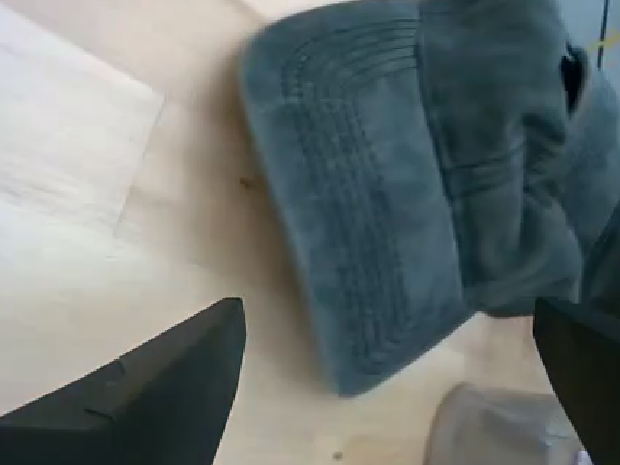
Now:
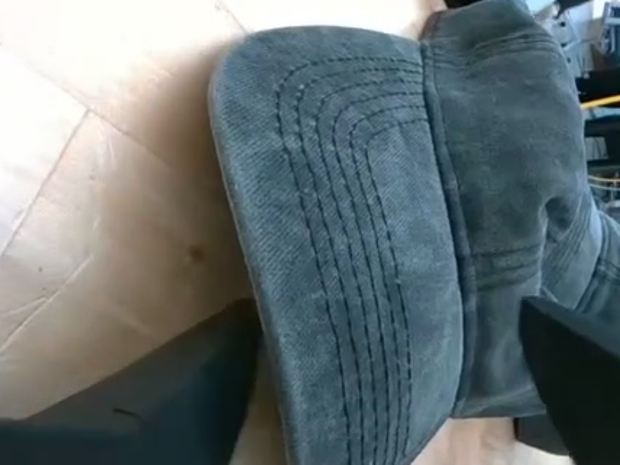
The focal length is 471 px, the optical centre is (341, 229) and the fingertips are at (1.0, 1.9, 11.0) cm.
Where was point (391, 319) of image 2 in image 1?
[376, 213]
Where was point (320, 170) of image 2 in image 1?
[315, 116]
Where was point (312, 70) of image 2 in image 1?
[313, 45]
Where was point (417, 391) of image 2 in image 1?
[408, 268]
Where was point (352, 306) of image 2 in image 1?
[341, 204]
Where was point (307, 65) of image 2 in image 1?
[309, 42]
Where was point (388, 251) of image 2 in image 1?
[372, 168]
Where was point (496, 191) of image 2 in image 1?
[470, 117]
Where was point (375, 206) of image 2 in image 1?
[361, 137]
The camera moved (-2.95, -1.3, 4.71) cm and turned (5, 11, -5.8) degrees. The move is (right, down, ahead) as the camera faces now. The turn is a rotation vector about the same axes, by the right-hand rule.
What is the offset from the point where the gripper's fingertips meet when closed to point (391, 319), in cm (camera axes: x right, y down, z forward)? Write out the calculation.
Match in image 1: (376, 213)
Lens distortion: small
With the camera's turn undone = (376, 213) rotated by (-5, -11, 5.8) degrees = (285, 253)
Disparity in x = 285 - 391 = -106 px
Pixels from centre = 285 - 341 = -56 px
Depth = (focal length * move right - pixels from centre * move ahead) / disparity = (471 * (-2.95) - (-56) * 4.71) / (-106) = (-1389.45 - (-263.76)) / (-106) = -1125.69 / (-106) = 10.6 cm
Right of the camera = (x - centre x) * depth / focal length = (391 - 341) * 10.6 / 471 = 1.1 cm
Down from the camera = (y - centre y) * depth / focal length = (319 - 229) * 10.6 / 471 = 2.0 cm
Offset = (right, down, depth) - fingertips = (1.1, 2.0, 10.6) - (1.0, 1.9, 11.0) = (0.1, 0.1, -0.4) cm
Would closing now pinch that exact spot? yes
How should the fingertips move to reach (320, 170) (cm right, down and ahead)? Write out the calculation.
Match in image 1: (315, 116)
Lens distortion: small
With the camera's turn undone = (315, 116) rotated by (-5, -11, 5.8) degrees = (233, 150)
Disparity in x = 233 - 320 = -87 px
Pixels from centre = 233 - 341 = -108 px
Depth = (focal length * move right - pixels from centre * move ahead) / disparity = (471 * (-2.95) - (-108) * 4.71) / (-87) = (-1389.45 - (-508.68)) / (-87) = -880.77 / (-87) = 10.1 cm
Right of the camera = (x - centre x) * depth / focal length = (320 - 341) * 10.1 / 471 = -0.5 cm
Down from the camera = (y - centre y) * depth / focal length = (170 - 229) * 10.1 / 471 = -1.3 cm
Offset = (right, down, depth) - fingertips = (-0.5, -1.3, 10.1) - (1.0, 1.9, 11.0) = (-1.5, -3.2, -0.9) cm
Would closing now pinch that exact spot? no
